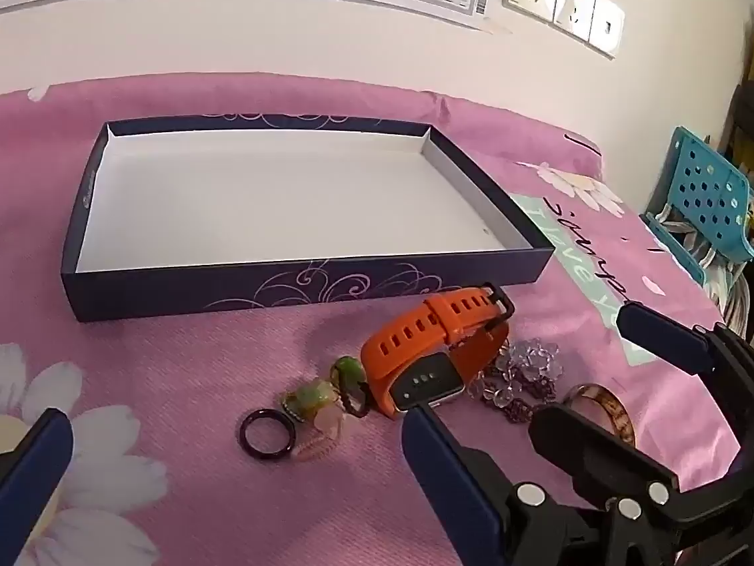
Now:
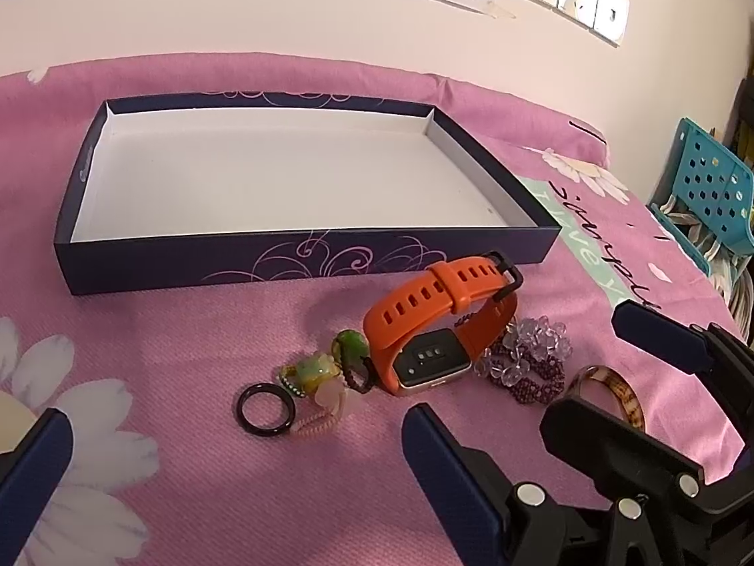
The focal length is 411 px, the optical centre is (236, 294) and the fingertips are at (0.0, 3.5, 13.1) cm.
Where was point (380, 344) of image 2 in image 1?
[376, 374]
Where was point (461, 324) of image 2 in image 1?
[455, 348]
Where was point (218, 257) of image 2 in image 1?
[220, 286]
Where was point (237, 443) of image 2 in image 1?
[241, 466]
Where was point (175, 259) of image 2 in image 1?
[179, 288]
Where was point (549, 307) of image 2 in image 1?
[542, 327]
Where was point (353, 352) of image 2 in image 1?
[350, 377]
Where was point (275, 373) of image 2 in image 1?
[277, 399]
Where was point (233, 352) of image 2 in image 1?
[236, 379]
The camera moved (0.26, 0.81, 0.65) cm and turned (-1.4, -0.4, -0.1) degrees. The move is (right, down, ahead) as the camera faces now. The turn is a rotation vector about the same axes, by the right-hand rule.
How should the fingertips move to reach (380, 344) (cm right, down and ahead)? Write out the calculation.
Same point in image 1: (376, 374)
Lens distortion: too large to triangulate
Estimated depth ≈ 13.2 cm
Right of the camera ≈ 4.9 cm
Down from the camera ≈ 1.7 cm
Offset = (right, down, depth) − fingertips = (4.9, 1.7, 13.2) − (0.0, 3.5, 13.1) = (4.9, -1.8, 0.1) cm
Would closing now pinch that exact spot? maybe
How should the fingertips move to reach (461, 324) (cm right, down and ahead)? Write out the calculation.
Same point in image 1: (455, 348)
Lens distortion: too large to triangulate
Estimated depth ≈ 17.2 cm
Right of the camera ≈ 10.6 cm
Down from the camera ≈ 1.4 cm
Offset = (right, down, depth) − fingertips = (10.6, 1.4, 17.2) − (0.0, 3.5, 13.1) = (10.6, -2.1, 4.1) cm
Would closing now pinch that exact spot? no
